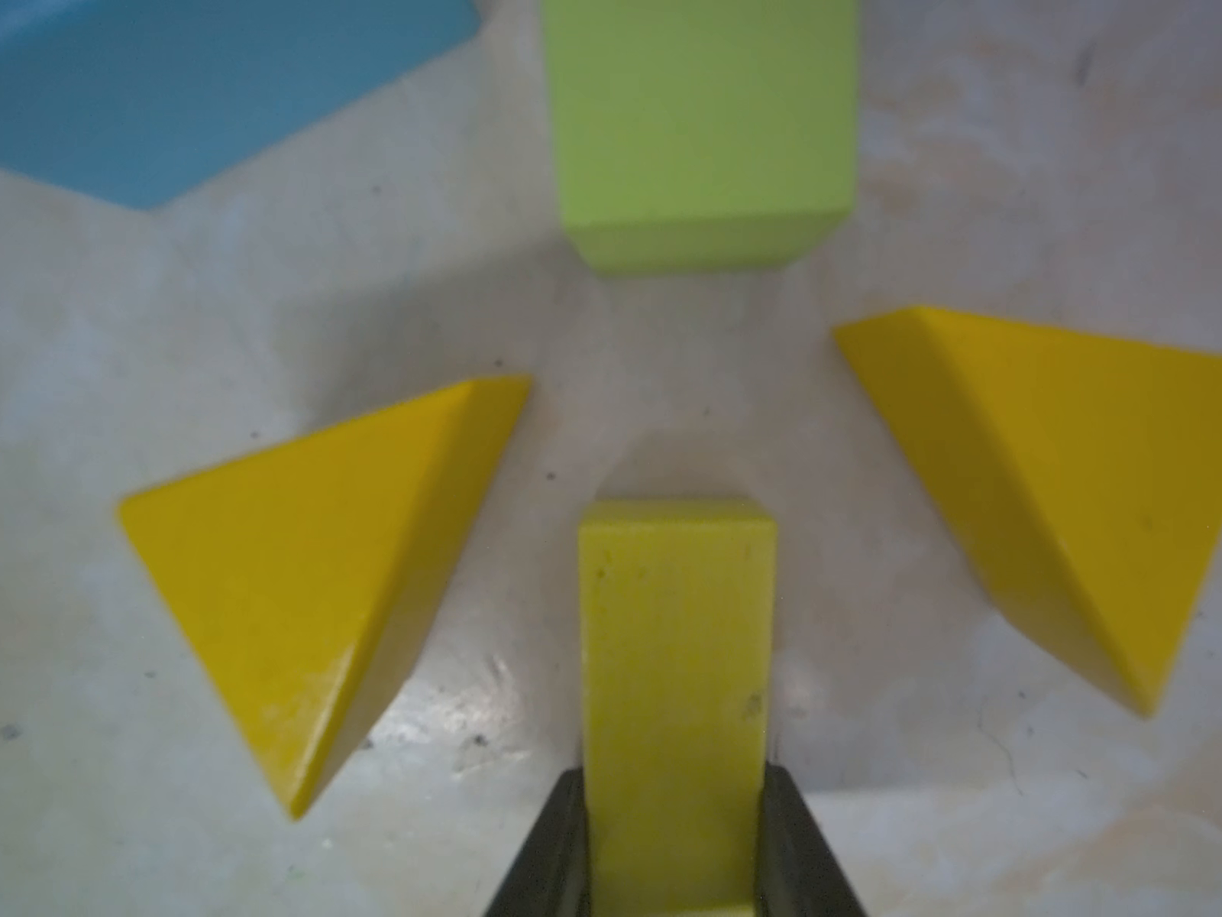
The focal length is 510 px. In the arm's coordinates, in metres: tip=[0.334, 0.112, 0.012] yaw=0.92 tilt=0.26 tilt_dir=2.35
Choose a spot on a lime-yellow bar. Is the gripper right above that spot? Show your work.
Lime-yellow bar: pixel (674, 636)
Going straight down, the gripper lands at: (681, 780)
Offset right in the picture ≈ -0.002 m
Offset up in the picture ≈ 0.035 m
Picture right, in the arm's axes = (cos(yaw), sin(yaw)) = (cos(0.92), sin(0.92)) = (0.606, 0.796)
Picture up, in the arm's axes = (-sin(yaw), cos(yaw)) = (-0.796, 0.606)
Move = offset right * picture right + offset up * picture up = -0.002 * (0.606, 0.796) + 0.035 * (-0.796, 0.606) = (-0.029, 0.020) m
Target = tip + move = (0.334, 0.112) + (-0.029, 0.020) = (0.305, 0.132) m
Length of the move = sqrt((-0.029)^2 + 0.020^2) = 0.035 m
Lined up (within 0.02 m)? 0.035 >= 0.02, so no
